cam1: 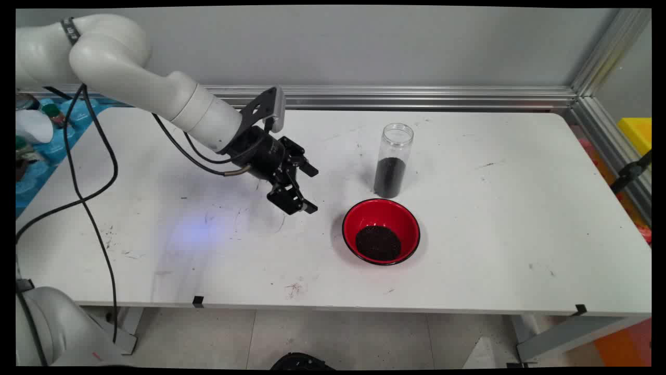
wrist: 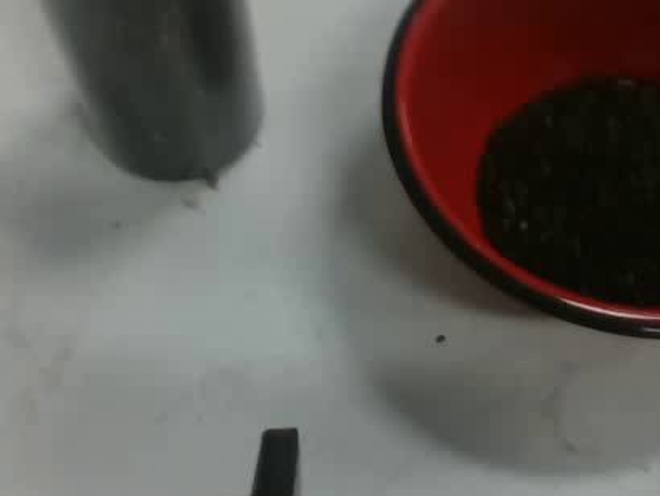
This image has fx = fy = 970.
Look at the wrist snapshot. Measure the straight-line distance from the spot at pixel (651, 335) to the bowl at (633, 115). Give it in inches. It comes to 4.5 in.
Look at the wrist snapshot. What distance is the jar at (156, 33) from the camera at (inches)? Looks like 11.3 in.
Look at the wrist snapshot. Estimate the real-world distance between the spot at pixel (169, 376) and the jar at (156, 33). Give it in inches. ~4.4 in
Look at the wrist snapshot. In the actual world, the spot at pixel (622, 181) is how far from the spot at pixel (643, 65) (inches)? Best guess: 1.9 in.
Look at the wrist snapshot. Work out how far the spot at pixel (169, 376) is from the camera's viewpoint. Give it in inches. Close to 12.7 in.
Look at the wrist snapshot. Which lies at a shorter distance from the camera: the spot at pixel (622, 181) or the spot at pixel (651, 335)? I'd say the spot at pixel (651, 335).
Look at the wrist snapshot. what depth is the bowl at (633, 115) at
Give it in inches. The bowl at (633, 115) sits about 13.7 in away.
